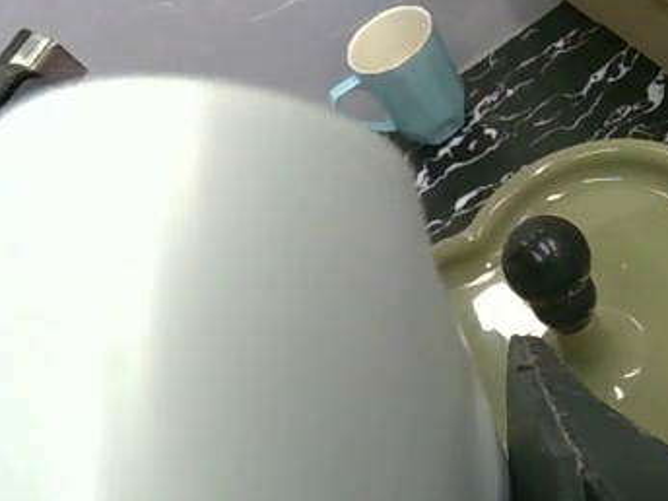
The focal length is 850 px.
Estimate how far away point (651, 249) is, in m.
0.34
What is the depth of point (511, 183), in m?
0.38
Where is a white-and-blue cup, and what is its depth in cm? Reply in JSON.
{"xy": [399, 63], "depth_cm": 74.4}
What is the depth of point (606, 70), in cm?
76.8
